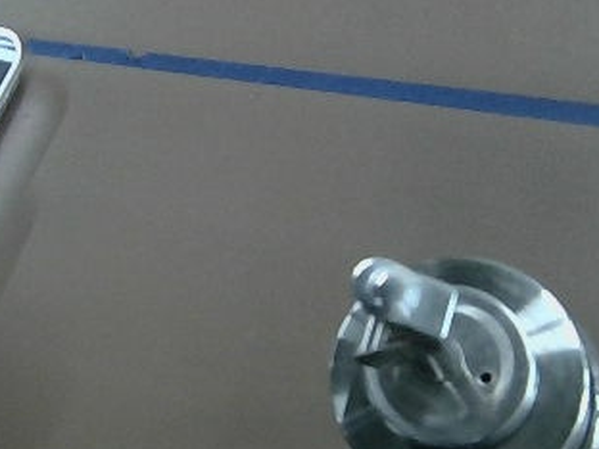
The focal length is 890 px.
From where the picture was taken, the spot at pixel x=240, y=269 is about 39 centimeters away.
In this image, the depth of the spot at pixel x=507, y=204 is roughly 37 centimeters.
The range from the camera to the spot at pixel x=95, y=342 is 40 centimeters.
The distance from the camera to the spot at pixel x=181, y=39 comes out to 45 centimeters.
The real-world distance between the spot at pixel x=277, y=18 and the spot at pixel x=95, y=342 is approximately 18 centimeters.
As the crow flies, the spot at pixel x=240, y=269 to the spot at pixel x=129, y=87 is 12 centimeters.
